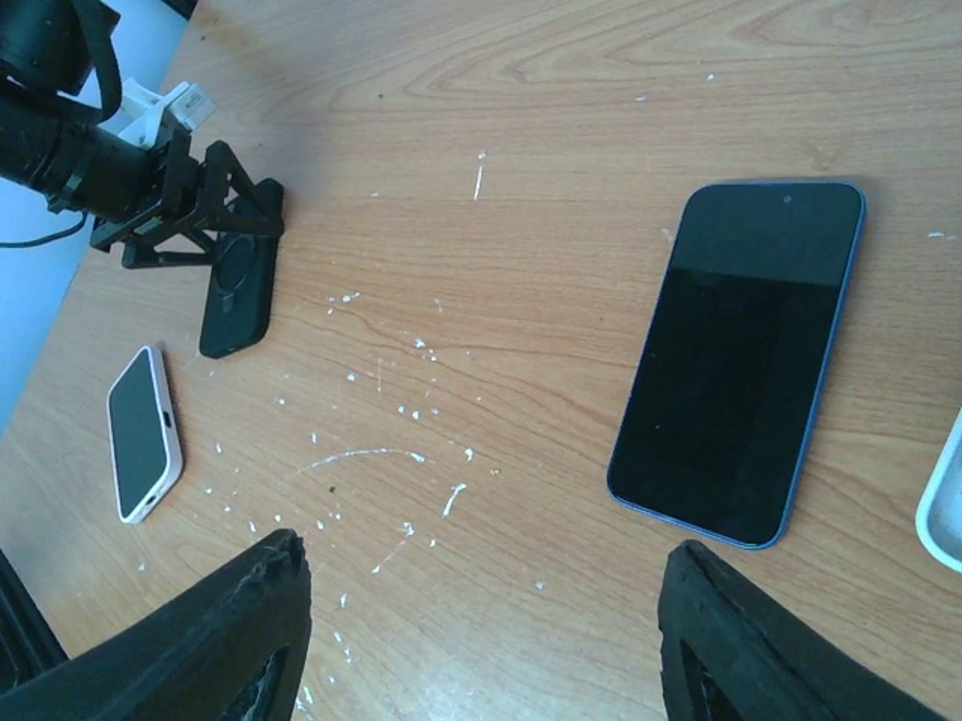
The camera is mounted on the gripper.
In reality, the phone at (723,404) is 0.070 m wide.
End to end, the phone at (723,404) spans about 0.148 m.
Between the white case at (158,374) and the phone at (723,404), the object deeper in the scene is the white case.
